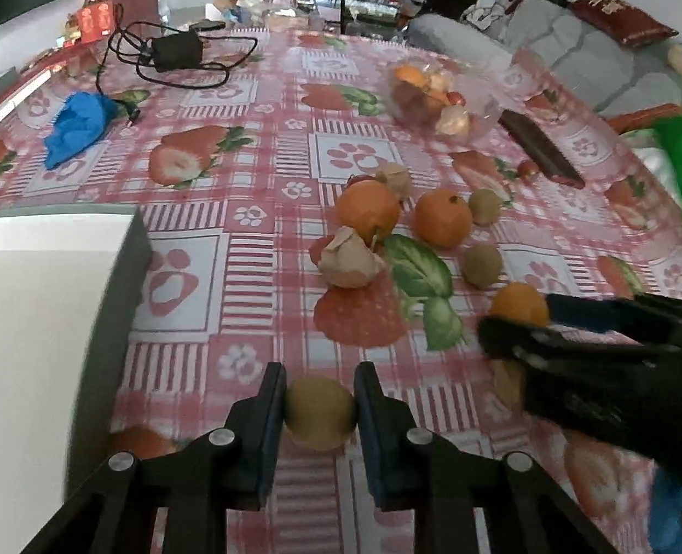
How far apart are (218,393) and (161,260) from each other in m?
0.084

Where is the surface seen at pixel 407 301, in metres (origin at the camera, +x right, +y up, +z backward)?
(0.036, -0.013, -0.179)

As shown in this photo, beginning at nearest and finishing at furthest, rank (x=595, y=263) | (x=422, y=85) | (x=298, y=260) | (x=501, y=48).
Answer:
(x=298, y=260), (x=595, y=263), (x=422, y=85), (x=501, y=48)

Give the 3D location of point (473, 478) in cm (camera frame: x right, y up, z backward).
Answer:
(3.2, -4.7, -6.5)

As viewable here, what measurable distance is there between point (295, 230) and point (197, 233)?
0.058 m

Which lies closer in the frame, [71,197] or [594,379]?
[594,379]

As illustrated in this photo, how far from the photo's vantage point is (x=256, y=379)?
5.51 inches

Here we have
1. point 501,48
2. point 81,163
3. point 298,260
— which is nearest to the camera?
point 298,260

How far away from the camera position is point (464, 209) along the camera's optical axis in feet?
0.637

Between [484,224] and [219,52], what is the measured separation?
0.443 meters

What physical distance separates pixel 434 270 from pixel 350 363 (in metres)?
0.081

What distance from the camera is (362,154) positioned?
259 millimetres

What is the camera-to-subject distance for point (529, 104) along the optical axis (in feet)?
1.552

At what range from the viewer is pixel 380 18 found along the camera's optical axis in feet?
2.339

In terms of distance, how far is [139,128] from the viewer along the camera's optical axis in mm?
245

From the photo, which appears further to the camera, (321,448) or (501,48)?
(501,48)

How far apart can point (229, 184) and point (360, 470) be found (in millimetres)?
188

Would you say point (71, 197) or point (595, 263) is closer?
point (71, 197)

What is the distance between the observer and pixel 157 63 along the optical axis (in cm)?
32.2

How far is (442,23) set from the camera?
5.631 ft

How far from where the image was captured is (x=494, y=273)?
18.4cm

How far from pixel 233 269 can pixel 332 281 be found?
0.173 feet

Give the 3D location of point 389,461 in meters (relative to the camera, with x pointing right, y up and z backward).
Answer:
(0.012, -0.043, -0.071)
